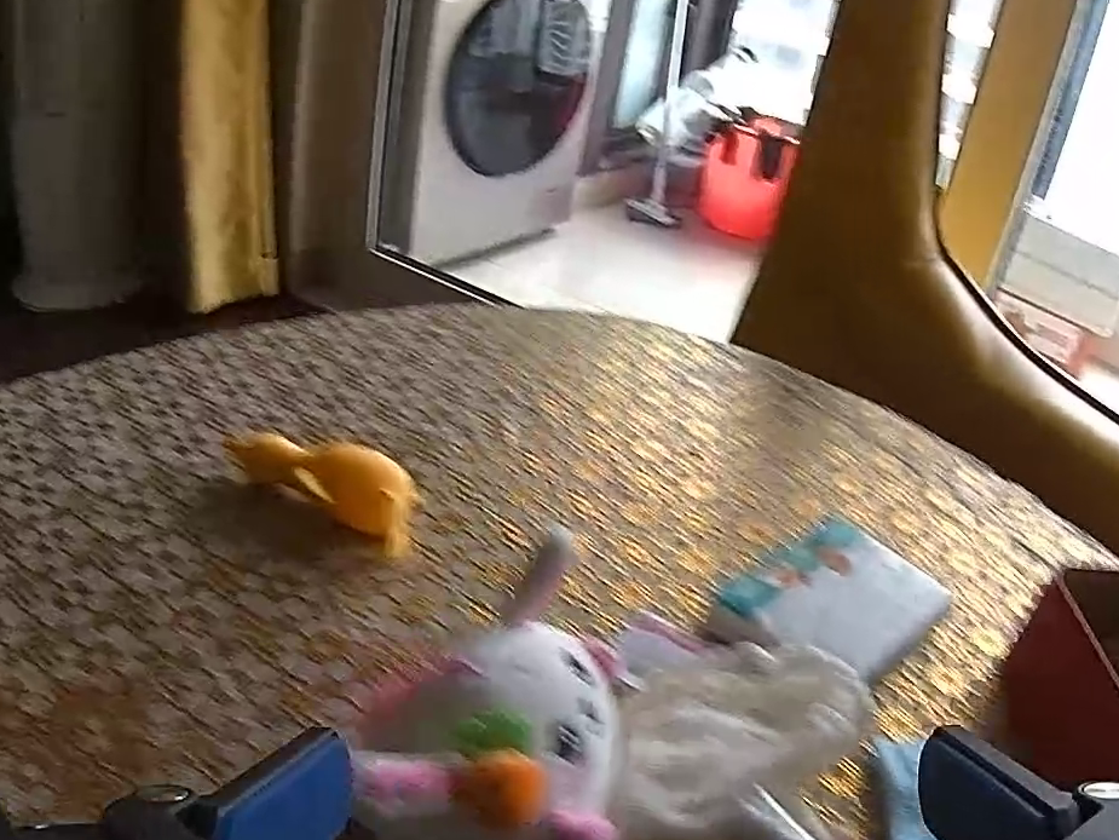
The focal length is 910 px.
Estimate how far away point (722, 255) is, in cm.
239.1
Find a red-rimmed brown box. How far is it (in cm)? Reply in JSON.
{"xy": [1072, 720], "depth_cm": 39.6}
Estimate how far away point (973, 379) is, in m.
0.86
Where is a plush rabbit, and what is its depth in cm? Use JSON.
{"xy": [488, 764], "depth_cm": 25.7}
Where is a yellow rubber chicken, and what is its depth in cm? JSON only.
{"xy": [359, 485], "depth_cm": 44.5}
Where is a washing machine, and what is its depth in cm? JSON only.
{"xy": [501, 65], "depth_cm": 177.5}
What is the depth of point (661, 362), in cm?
66.7
